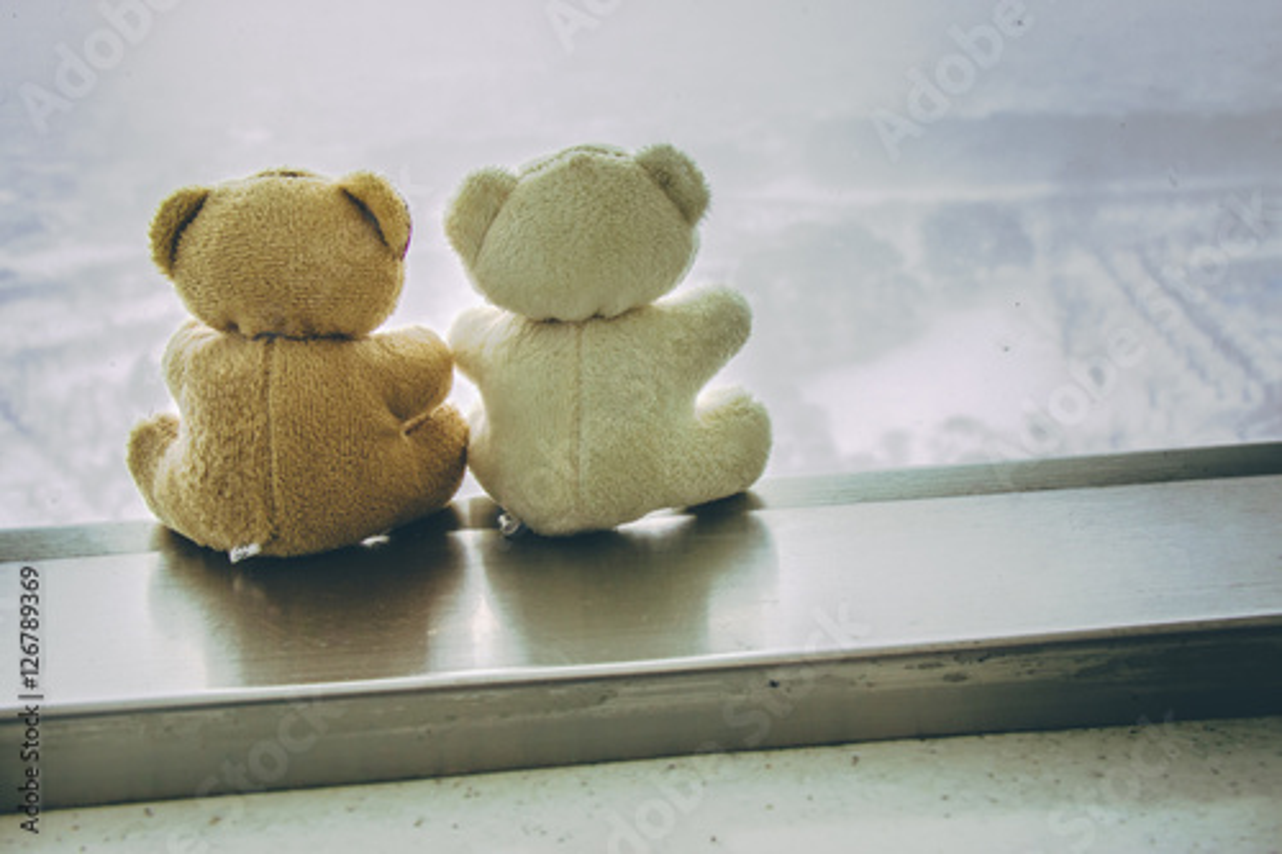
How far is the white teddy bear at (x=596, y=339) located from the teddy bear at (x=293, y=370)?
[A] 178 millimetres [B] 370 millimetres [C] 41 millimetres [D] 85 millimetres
D
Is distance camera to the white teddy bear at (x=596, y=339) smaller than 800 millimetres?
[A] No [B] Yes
B
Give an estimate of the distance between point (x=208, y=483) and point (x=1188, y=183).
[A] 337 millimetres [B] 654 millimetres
A
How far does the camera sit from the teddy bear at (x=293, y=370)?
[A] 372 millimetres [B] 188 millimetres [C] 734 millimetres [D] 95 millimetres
A
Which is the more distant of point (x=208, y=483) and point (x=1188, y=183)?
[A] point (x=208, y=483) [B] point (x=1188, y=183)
B
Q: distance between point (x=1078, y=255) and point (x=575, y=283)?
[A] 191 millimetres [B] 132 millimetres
A
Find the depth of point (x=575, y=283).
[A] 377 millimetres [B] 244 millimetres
A
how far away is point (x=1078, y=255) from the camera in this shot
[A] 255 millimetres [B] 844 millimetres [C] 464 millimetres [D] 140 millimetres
C
